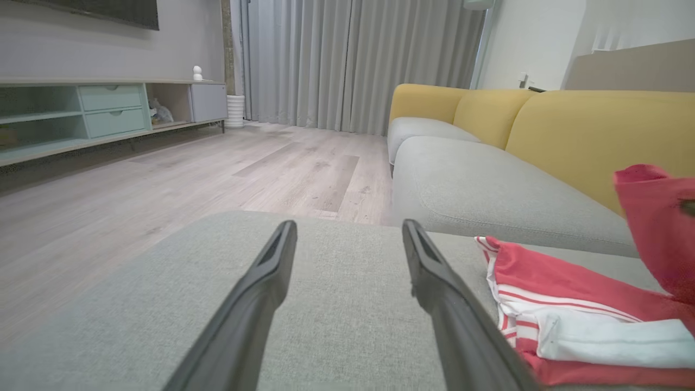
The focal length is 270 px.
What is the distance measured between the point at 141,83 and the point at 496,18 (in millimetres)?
3249

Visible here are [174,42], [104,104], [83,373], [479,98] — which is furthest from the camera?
[174,42]

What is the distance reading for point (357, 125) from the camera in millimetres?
3579

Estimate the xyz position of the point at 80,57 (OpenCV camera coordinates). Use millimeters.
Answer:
(-1682, -944, 1575)

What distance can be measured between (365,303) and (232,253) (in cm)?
17.5

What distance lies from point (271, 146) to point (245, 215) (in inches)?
82.94

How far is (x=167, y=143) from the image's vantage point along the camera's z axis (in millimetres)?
2190

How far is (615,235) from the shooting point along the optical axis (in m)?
0.55

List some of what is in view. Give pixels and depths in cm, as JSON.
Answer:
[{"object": "garment", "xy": [570, 321], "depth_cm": 20.5}, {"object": "TV cabinet", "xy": [97, 109], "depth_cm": 144.8}]

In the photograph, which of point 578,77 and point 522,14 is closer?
point 578,77

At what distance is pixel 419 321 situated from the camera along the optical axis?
238mm

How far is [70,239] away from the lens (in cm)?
88.9

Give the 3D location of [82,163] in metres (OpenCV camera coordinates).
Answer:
(-1.644, -0.273, 1.585)

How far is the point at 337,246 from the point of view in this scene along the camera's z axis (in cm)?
35.1

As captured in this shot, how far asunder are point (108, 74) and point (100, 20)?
0.34 metres

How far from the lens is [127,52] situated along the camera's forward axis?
1.89m

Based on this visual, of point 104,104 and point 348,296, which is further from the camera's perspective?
point 104,104

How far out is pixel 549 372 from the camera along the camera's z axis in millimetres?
193
